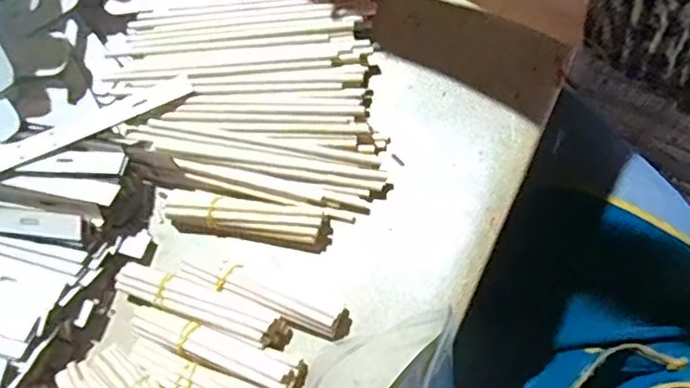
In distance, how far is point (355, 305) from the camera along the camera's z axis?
0.380 metres

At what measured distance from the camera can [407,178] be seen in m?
0.398

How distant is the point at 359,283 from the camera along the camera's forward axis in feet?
1.259

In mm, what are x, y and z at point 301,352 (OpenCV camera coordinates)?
(-25, 93, 370)

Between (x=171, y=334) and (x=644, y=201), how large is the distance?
43.8 centimetres

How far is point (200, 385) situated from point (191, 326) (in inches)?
1.35

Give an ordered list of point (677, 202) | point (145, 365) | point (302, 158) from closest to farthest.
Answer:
1. point (145, 365)
2. point (302, 158)
3. point (677, 202)

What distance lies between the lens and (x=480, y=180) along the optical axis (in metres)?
0.389

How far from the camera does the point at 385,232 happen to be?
1.282ft

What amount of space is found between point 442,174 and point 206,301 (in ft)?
0.537

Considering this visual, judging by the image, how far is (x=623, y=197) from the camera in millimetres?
575

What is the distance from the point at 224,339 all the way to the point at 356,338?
0.077 metres

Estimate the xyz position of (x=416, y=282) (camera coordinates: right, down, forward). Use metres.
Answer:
(0.043, 0.053, 0.377)

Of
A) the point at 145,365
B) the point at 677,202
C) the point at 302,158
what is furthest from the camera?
the point at 677,202

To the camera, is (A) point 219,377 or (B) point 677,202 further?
(B) point 677,202

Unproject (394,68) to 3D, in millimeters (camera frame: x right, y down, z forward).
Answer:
(35, -87, 424)

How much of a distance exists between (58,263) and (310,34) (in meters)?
0.211

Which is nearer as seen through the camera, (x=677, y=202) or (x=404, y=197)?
(x=404, y=197)

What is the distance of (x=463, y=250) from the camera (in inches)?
14.78

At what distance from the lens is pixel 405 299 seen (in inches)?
14.75

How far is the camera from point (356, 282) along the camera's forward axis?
38.4cm

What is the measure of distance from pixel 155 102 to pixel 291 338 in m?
0.171
